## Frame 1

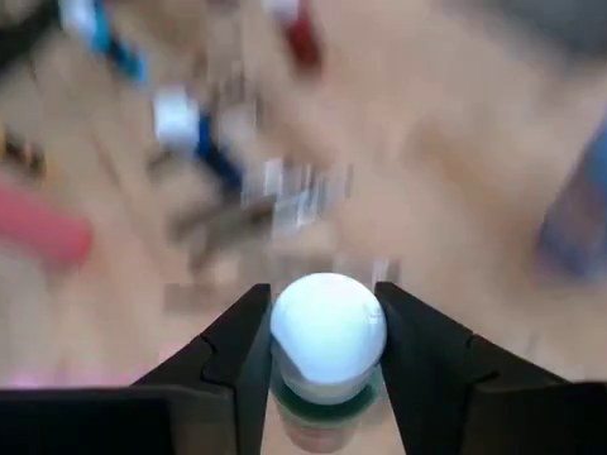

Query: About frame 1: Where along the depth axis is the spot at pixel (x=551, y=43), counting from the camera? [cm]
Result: 33.3 centimeters
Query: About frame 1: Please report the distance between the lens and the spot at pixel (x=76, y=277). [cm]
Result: 40.0 centimeters
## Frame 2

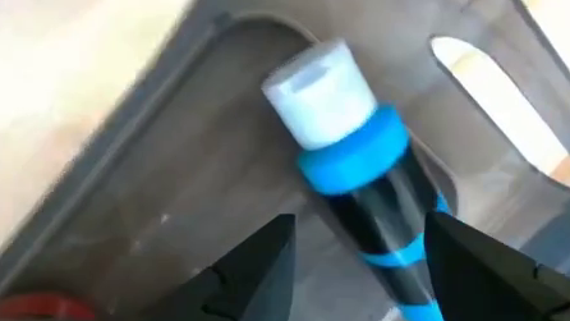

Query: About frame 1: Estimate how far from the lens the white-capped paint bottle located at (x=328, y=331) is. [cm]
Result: 9.7 centimeters
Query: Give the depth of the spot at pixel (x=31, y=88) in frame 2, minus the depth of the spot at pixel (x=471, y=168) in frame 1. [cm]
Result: -19.9 centimeters
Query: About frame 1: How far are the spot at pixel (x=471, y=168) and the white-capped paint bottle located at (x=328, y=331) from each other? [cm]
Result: 26.5 centimeters
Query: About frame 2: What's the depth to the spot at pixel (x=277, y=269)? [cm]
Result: 8.1 centimeters
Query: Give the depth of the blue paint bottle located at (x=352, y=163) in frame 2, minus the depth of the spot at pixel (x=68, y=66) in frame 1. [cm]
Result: -40.6 centimeters
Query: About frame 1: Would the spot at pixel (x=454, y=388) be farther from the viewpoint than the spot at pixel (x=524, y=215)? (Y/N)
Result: N
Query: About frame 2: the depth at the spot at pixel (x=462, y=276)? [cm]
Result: 8.0 centimeters
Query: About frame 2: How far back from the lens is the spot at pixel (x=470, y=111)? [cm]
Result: 16.0 centimeters
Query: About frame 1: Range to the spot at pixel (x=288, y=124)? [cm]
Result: 38.4 centimeters
